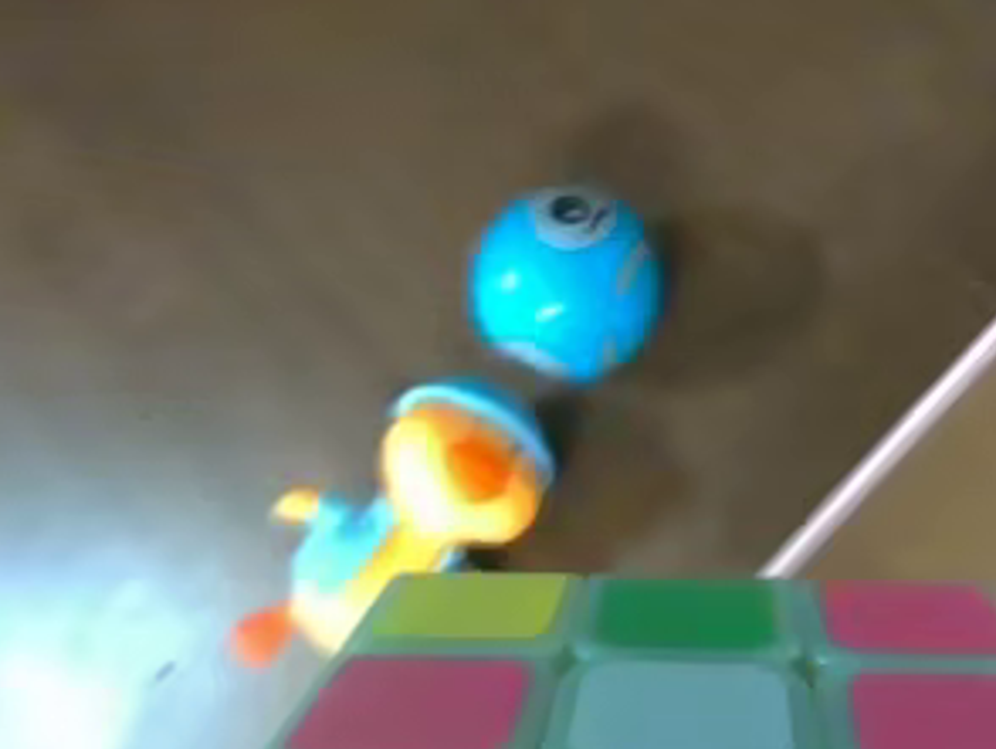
Question: Quick check: width of the blue ball?
1: 0.058 metres
2: 0.095 metres
Answer: 1

Question: i need the depth for the blue ball
1: 0.332 metres
2: 0.533 metres
Answer: 1

